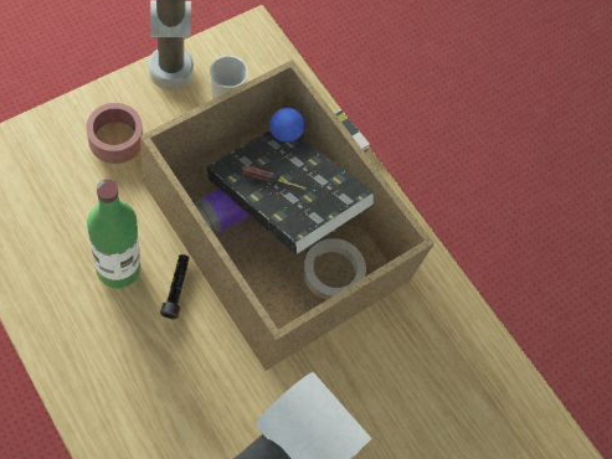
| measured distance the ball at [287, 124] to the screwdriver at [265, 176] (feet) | 0.3 |
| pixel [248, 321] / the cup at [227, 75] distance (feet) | 1.6 |
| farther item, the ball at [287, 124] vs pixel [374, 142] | pixel [374, 142] |
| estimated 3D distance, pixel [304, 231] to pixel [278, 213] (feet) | 0.2 |
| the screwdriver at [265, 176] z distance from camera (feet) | 4.9 |
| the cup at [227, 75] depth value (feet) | 5.4 |
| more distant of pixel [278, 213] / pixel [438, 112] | pixel [438, 112] |
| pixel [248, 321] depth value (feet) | 4.7 |
